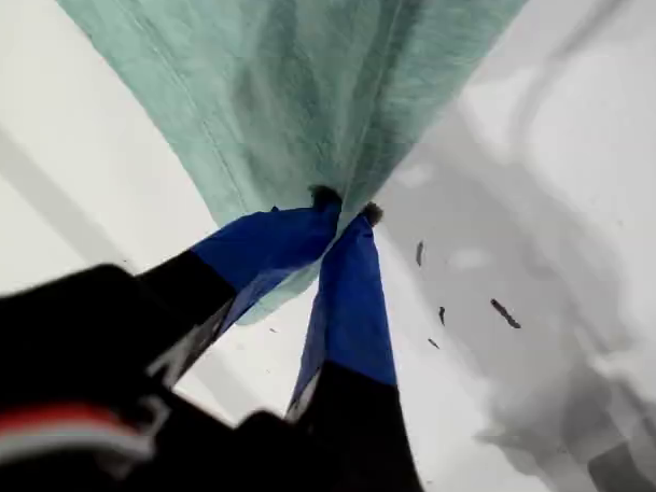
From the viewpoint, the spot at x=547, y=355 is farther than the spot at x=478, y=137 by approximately 4.0 centimeters.
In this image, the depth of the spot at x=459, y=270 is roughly 19.9 centimeters.
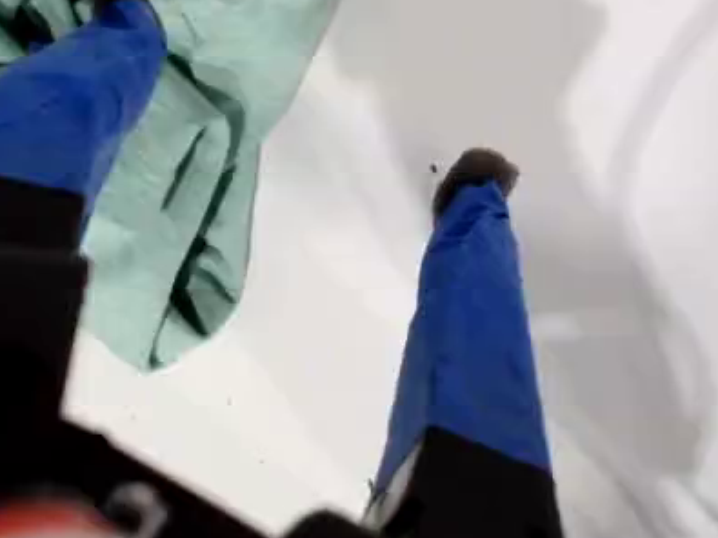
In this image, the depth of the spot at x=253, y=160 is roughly 30.4 centimeters.
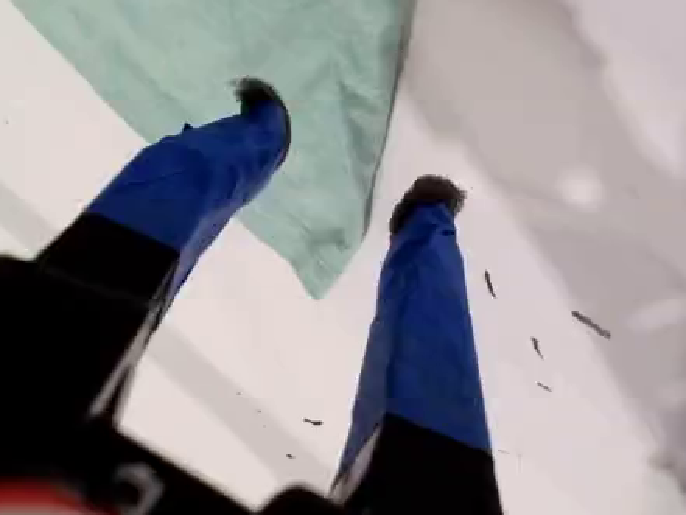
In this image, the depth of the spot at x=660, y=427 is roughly 26.6 centimeters.
